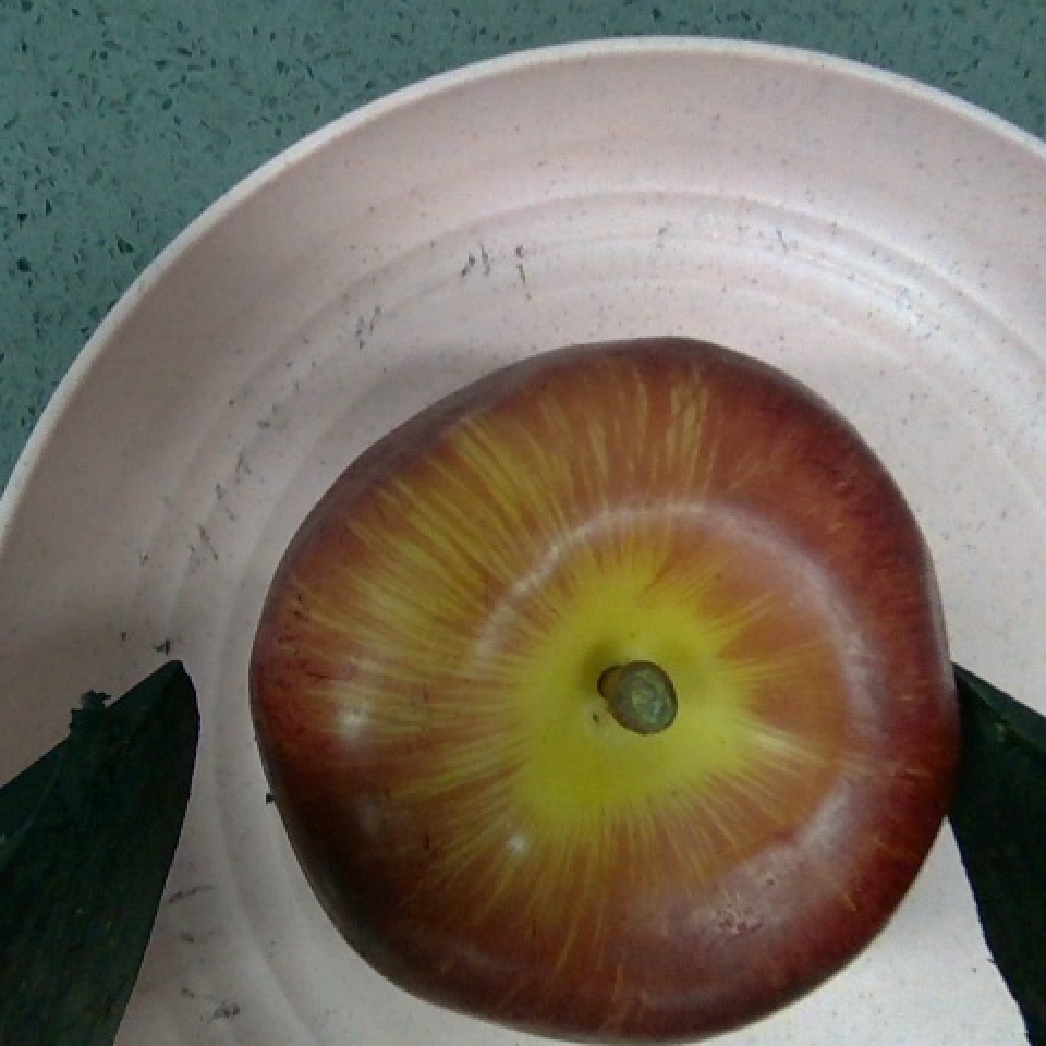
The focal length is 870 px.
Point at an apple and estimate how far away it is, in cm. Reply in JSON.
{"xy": [613, 698], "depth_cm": 7.9}
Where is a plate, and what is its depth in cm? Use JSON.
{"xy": [430, 286], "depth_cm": 14.9}
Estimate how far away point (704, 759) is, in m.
0.081
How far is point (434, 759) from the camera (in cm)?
7.8
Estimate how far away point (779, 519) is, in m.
0.082
